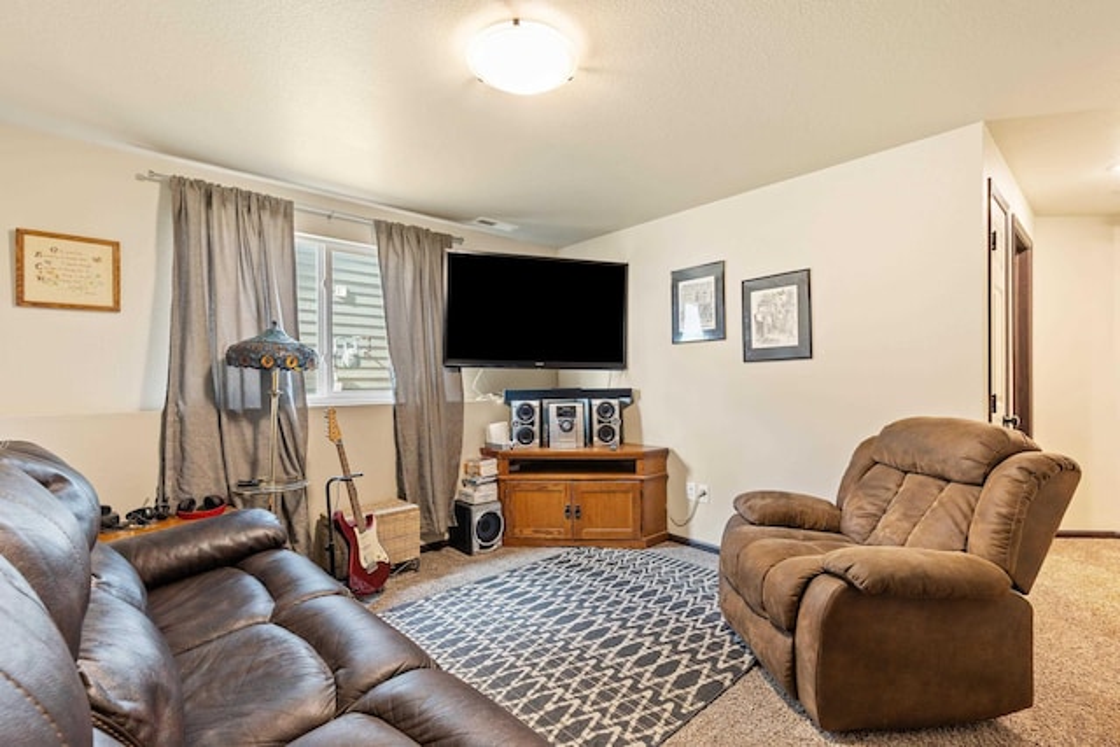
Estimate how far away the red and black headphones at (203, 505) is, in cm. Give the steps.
Edges: (176, 506), (226, 502)
True size ≈ 23.9 cm
Size in the image = √((226 - 176)² + (506 - 502)²) = 50 px
Focal length ≈ 550 px
Distance = focal length · true size / size in the image = 550 · 23.9 / 50 = 262.9 cm
